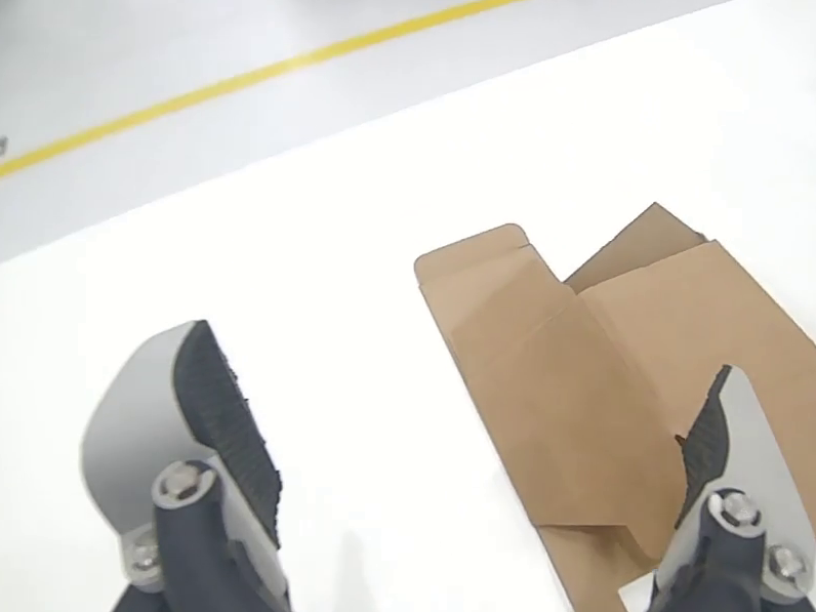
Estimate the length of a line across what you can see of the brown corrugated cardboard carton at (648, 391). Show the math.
Real size ≈ 14.6 cm
Endpoints: (502, 460), (793, 323)
Apparent size = √((793 − 502)² + (460 − 323)²) = 322 px
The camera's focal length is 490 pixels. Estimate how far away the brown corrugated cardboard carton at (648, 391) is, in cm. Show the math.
Depth = focal length × real size ÷ apparent size = 490 × 14.6 ÷ 322 = 22.2 cm
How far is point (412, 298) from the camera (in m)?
0.311
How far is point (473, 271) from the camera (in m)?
0.308
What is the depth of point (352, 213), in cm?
35.5
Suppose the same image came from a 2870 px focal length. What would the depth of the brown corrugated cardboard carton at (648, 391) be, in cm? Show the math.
Depth = focal length × real size ÷ apparent size = 2870 × 14.6 ÷ 322 = 130.1 cm
